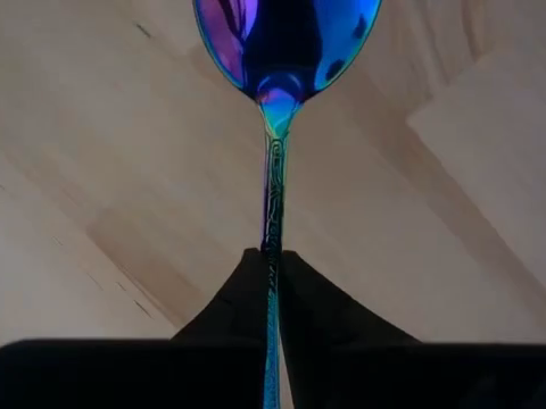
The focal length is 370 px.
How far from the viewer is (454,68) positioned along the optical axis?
0.145 meters

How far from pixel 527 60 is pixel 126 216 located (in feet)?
0.570

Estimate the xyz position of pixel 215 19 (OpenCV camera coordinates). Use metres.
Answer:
(-0.014, -0.043, 0.086)

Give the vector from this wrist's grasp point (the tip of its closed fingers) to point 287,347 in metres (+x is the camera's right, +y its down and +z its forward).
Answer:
(0.002, 0.014, -0.023)

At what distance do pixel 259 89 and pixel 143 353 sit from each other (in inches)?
2.93

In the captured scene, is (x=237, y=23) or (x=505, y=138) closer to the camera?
(x=237, y=23)

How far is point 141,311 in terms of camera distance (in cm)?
18.1

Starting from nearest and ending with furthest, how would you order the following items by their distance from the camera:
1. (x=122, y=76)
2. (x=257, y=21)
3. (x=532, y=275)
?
(x=257, y=21), (x=122, y=76), (x=532, y=275)

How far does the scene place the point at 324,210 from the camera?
0.534ft

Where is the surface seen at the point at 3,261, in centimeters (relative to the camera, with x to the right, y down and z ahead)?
(-13.7, 2.9, 17.6)

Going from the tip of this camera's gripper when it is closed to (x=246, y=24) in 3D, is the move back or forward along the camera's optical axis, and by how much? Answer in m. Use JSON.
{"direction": "back", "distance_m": 0.024}

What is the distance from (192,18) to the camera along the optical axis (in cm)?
14.1

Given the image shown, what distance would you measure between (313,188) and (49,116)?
0.392ft

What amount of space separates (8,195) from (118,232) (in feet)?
0.184

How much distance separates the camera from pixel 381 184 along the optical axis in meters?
0.159

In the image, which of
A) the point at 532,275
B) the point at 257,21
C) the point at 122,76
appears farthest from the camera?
the point at 532,275

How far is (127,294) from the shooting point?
0.585 ft

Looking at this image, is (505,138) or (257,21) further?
(505,138)

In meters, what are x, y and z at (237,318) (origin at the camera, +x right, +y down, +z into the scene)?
(-0.006, 0.020, 0.065)

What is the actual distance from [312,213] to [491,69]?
87mm

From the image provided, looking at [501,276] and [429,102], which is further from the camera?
[501,276]

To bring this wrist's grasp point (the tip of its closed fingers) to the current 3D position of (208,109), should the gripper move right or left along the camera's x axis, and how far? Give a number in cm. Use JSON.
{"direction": "left", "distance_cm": 2.8}

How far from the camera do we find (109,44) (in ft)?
0.474

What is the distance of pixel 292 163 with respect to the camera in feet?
0.515

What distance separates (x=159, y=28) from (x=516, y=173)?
0.154 m

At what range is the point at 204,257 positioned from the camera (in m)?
0.171

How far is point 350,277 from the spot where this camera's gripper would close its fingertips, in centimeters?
7.2
